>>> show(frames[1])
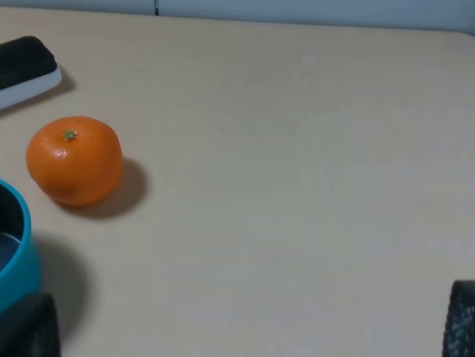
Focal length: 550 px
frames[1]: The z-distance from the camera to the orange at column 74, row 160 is 433 millimetres.
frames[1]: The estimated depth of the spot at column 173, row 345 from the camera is 396 millimetres.
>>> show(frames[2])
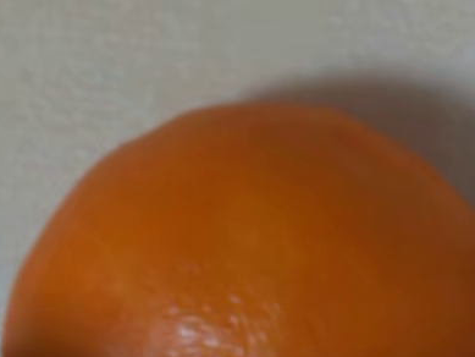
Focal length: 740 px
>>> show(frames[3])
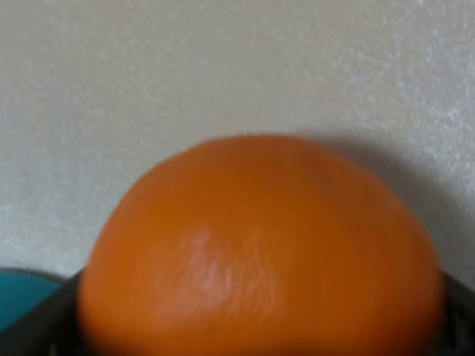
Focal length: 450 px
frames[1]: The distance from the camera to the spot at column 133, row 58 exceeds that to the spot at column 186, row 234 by 154 millimetres.
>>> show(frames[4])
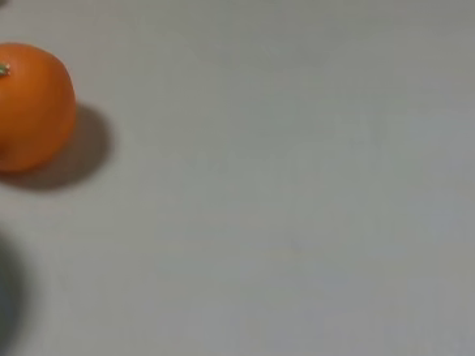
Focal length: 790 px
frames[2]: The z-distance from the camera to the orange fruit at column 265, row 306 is 85 millimetres.
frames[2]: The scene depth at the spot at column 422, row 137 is 130 millimetres.
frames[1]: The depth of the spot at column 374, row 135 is 555 millimetres.
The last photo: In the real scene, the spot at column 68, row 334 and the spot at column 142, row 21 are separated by 246 millimetres, point to point.
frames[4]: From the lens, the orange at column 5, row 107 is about 431 millimetres away.
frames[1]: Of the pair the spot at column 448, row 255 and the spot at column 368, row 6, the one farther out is the spot at column 368, row 6.
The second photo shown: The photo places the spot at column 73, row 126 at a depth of 138 millimetres.
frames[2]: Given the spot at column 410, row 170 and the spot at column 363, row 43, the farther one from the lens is the spot at column 363, row 43.
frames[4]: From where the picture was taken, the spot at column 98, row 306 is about 422 millimetres away.
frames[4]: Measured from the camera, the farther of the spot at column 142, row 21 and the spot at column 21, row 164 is the spot at column 142, row 21.
